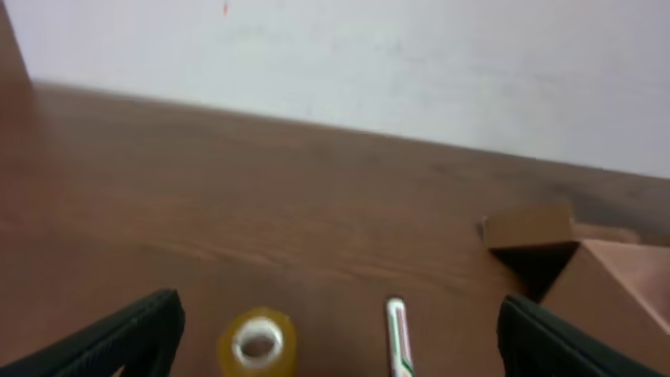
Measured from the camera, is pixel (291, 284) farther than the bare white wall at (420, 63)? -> No.
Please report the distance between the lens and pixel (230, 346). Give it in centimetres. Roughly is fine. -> 23 centimetres.
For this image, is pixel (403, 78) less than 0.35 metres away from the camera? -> No.
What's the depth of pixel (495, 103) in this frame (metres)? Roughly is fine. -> 0.55 metres.
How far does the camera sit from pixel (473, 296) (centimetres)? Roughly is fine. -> 32 centimetres.
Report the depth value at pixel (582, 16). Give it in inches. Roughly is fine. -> 19 inches.
